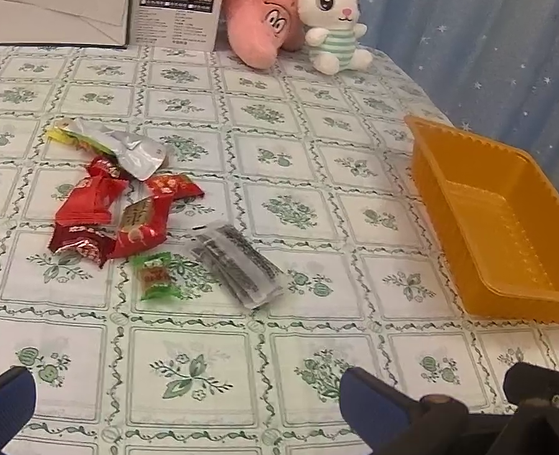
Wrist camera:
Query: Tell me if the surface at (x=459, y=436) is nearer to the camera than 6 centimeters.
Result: No
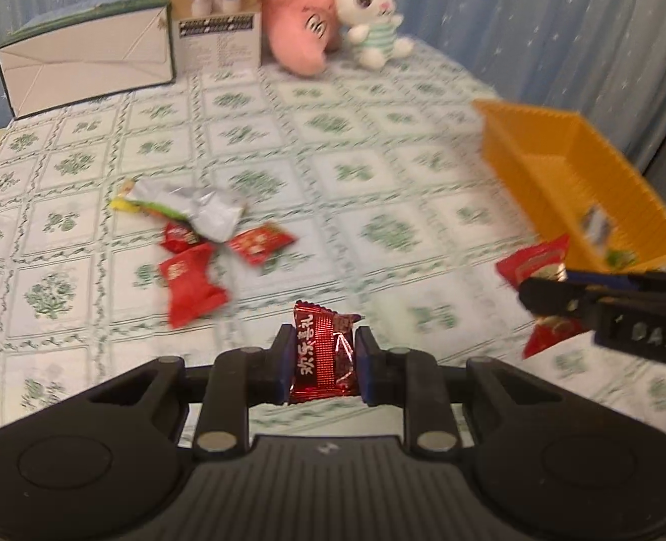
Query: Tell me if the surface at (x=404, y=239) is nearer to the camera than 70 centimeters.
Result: Yes
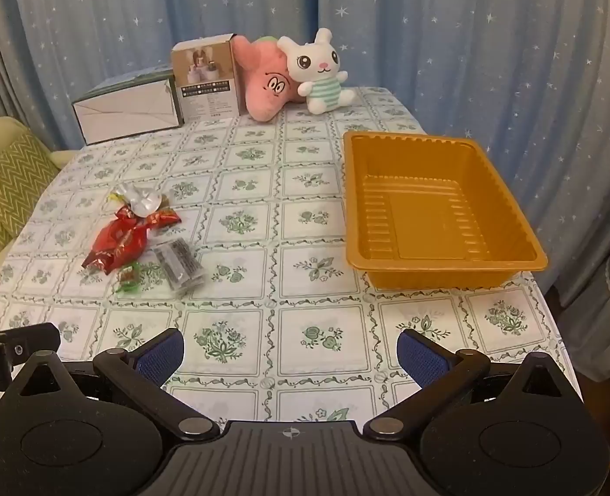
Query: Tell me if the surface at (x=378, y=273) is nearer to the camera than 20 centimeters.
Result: No
